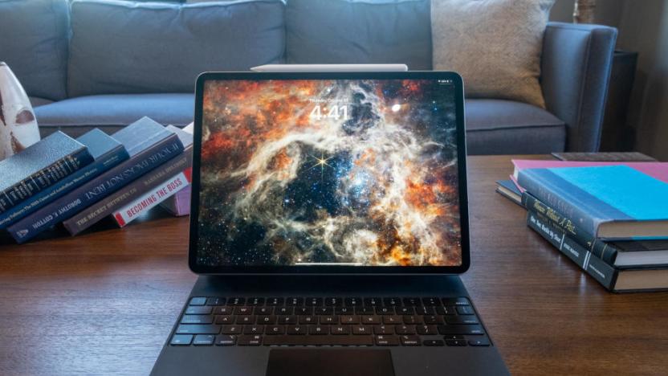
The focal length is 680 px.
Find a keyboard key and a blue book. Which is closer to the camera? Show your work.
Keyboard key: pixel (461, 329), depth ≈ 59.0 cm
Blue book: pixel (140, 162), depth ≈ 81.3 cm
Depths: 59.0 < 81.3
Answer: keyboard key
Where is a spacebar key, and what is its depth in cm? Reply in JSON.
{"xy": [319, 341], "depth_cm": 57.6}
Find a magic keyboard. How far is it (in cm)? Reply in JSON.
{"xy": [331, 321], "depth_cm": 60.0}
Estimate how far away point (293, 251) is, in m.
0.670
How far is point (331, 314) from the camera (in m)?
0.609
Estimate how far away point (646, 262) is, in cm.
65.8
